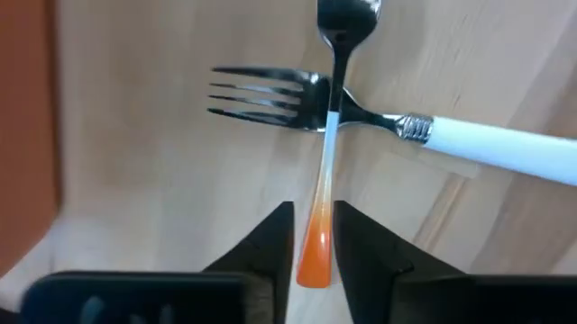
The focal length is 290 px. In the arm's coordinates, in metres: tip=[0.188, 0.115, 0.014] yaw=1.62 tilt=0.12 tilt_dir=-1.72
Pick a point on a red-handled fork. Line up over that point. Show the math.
Red-handled fork: pixel (324, 171)
Going straight down, the gripper lands at: (317, 214)
Error right in the image ≈ 0.002 m
Error up in the image ≈ 0.015 m
Image right, in the arm's axes = (cos(yaw), sin(yaw)) = (cos(1.62), sin(1.62)) = (-0.049, 0.999)
Image up, in the arm's axes = (-sin(yaw), cos(yaw)) = (-0.999, -0.049)
Move = error right × image right + error up × image up = 0.002 × (-0.049, 0.999) + 0.015 × (-0.999, -0.049) = (-0.015, 0.001) m
New position = tip + move = (0.188, 0.115) + (-0.015, 0.001) = (0.173, 0.116) m
Length of the move = √((-0.015)² + 0.001²) = 0.015 m
Lined up already (within 0.02 m)? 0.015 < 0.02, so yes
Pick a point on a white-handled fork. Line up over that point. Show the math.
White-handled fork: pixel (433, 135)
Going straight down, the gripper lands at: (317, 214)
Error right in the image ≈ 0.045 m
Error up in the image ≈ 0.027 m
Image right, in the arm's axes = (cos(yaw), sin(yaw)) = (cos(1.62), sin(1.62)) = (-0.049, 0.999)
Image up, in the arm's axes = (-sin(yaw), cos(yaw)) = (-0.999, -0.049)
Move = error right × image right + error up × image up = 0.045 × (-0.049, 0.999) + 0.027 × (-0.999, -0.049) = (-0.029, 0.044) m
New position = tip + move = (0.188, 0.115) + (-0.029, 0.044) = (0.159, 0.159) m
Length of the move = √((-0.029)² + 0.044²) = 0.053 m
Lined up already (within 0.02 m)? 0.053 ≥ 0.02, so no
